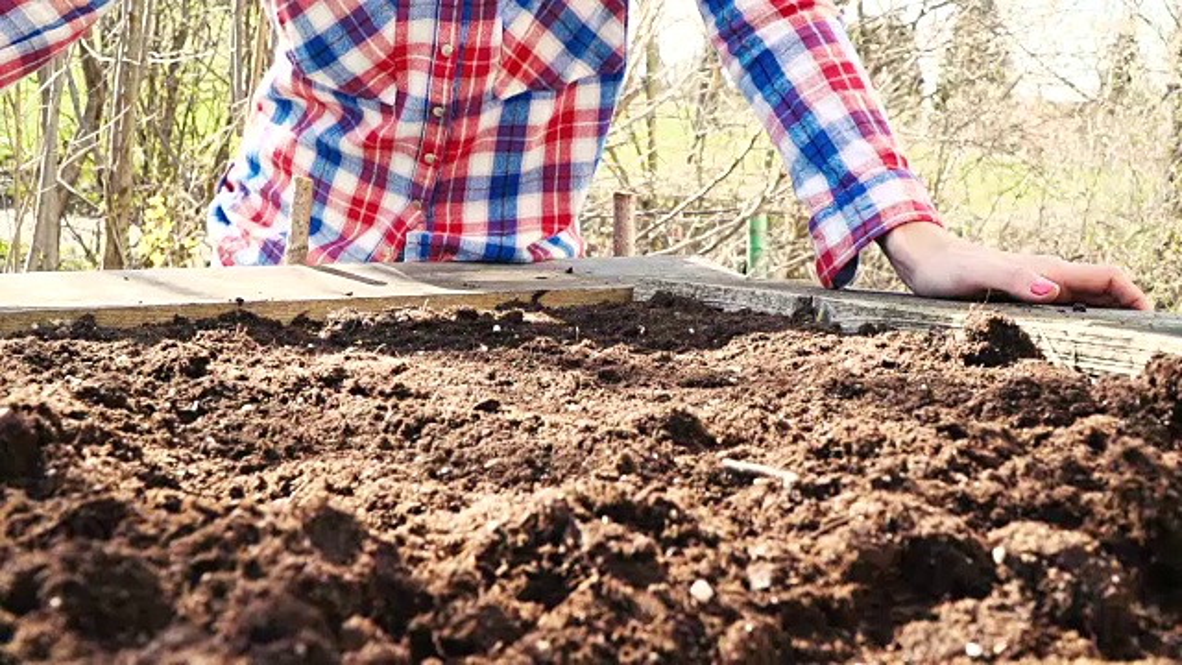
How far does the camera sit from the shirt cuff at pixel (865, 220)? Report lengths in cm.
Roughly 153.1 cm from the viewpoint.

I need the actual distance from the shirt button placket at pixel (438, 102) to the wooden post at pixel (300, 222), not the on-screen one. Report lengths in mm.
roughly 182 mm

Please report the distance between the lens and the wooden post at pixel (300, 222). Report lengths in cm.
I'd say 167.9 cm.

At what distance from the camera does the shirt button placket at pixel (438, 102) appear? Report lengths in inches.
That's 69.4 in.

